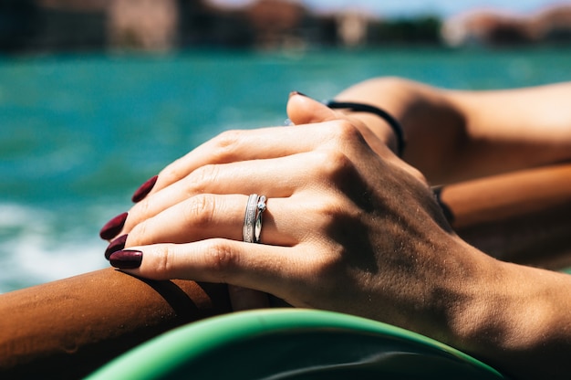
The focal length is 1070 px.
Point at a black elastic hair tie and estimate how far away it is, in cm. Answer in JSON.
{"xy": [377, 112], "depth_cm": 61.8}
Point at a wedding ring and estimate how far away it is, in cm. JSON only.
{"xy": [250, 218], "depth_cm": 43.0}
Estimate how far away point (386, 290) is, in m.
0.437
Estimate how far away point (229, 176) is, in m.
0.446
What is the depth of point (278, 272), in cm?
41.9
